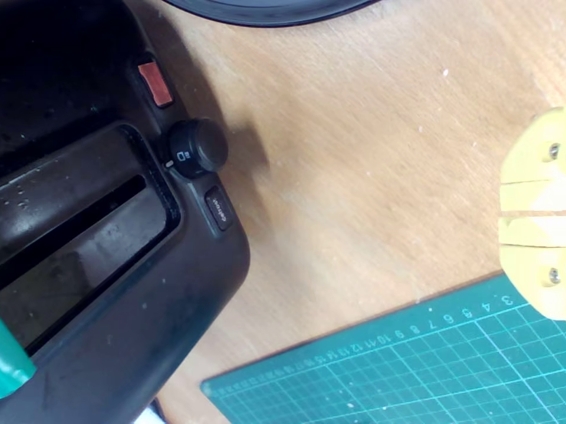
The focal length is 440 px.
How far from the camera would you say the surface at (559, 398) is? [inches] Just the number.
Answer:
12.5
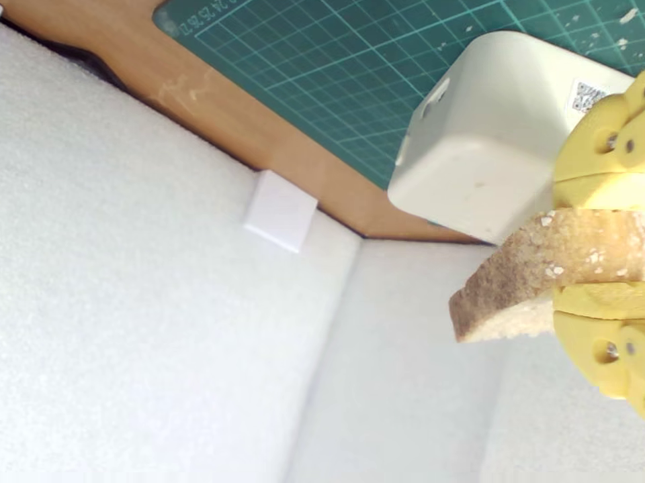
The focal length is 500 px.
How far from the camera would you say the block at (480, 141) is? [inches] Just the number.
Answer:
9.0
